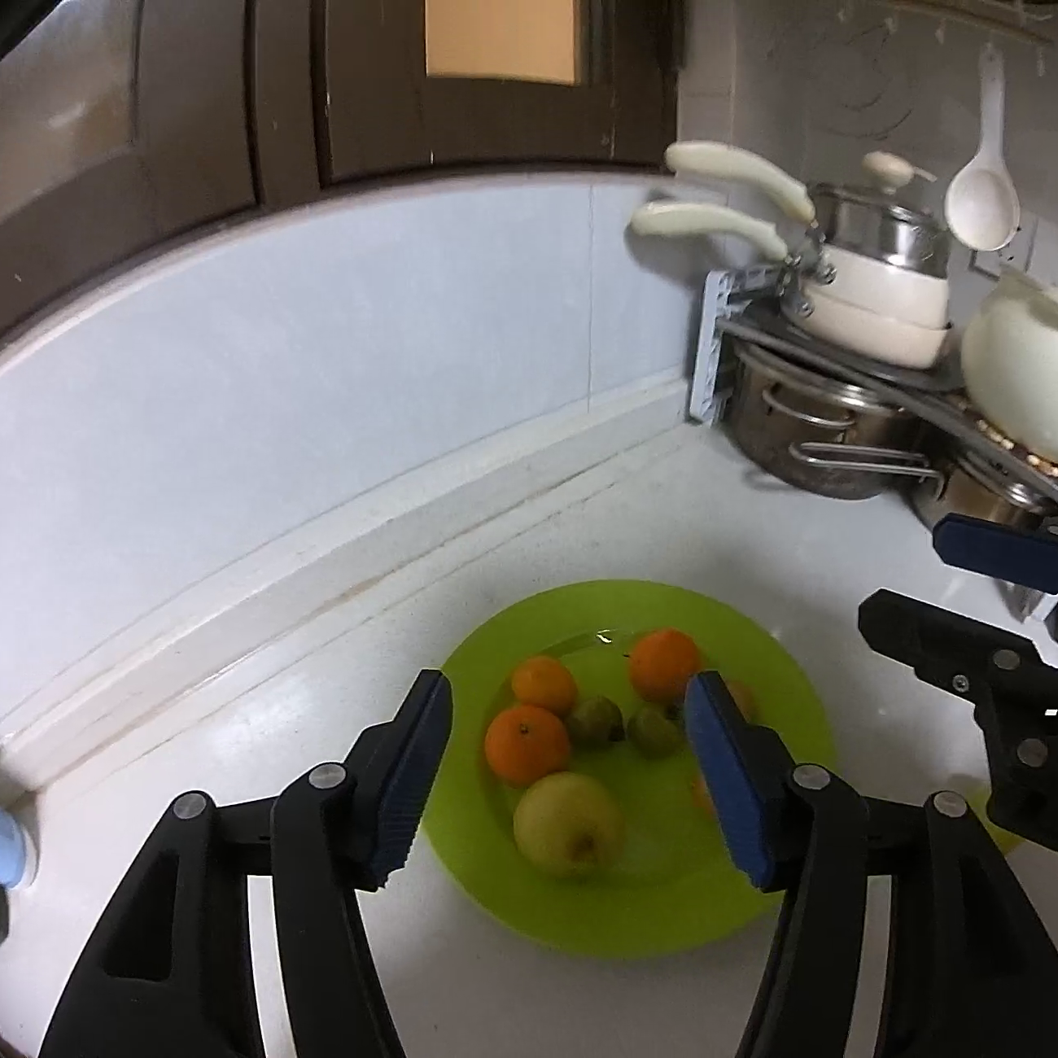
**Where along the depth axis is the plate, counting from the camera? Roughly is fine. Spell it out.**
Eighteen centimetres

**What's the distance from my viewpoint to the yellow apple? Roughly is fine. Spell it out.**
Eighteen centimetres

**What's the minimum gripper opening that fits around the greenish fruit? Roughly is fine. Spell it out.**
Three centimetres

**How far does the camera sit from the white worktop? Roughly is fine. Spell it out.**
Thirty-eight centimetres

